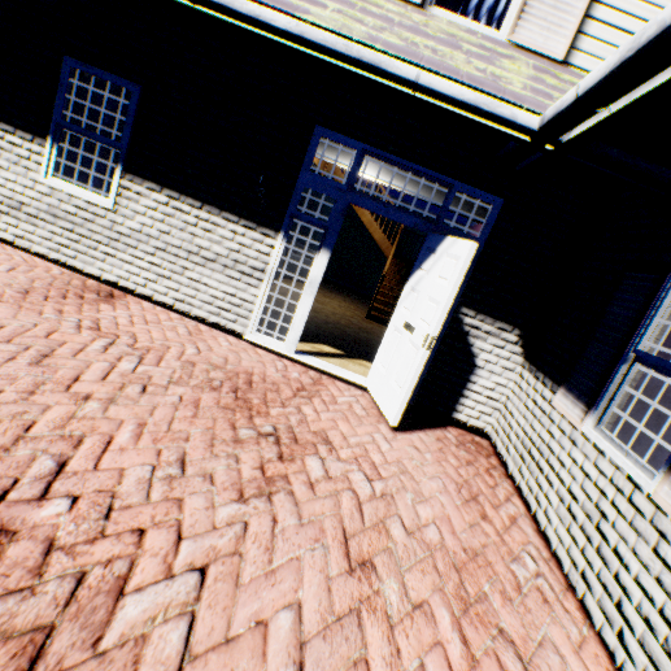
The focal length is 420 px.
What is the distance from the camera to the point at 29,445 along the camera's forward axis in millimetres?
2554

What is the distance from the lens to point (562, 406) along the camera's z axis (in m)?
4.12

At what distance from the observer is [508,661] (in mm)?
2312

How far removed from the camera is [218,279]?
19.0ft

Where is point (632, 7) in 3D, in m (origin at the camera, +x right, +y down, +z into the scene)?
(3.33, -3.67, 4.56)

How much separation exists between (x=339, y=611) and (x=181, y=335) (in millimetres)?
3894

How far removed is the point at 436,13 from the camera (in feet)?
15.8

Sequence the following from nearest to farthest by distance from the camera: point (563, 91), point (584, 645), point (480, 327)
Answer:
point (584, 645) < point (563, 91) < point (480, 327)

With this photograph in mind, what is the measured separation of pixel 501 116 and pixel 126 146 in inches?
181

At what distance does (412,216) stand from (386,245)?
784 centimetres

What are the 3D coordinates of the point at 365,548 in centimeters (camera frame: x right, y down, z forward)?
(20, 144, 277)

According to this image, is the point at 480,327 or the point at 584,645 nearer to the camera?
the point at 584,645

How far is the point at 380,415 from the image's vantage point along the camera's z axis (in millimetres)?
5215

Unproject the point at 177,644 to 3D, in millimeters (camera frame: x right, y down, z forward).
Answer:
(-671, 1316, 1778)

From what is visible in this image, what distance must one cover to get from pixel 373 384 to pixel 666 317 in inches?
127

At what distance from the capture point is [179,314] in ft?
20.0

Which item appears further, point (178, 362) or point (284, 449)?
point (178, 362)

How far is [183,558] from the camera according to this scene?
7.18 ft

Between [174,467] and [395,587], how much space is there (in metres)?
1.63

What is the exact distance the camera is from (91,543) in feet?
6.85

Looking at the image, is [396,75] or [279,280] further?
[279,280]

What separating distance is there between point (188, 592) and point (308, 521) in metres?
0.96

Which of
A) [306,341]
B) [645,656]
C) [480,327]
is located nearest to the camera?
[645,656]
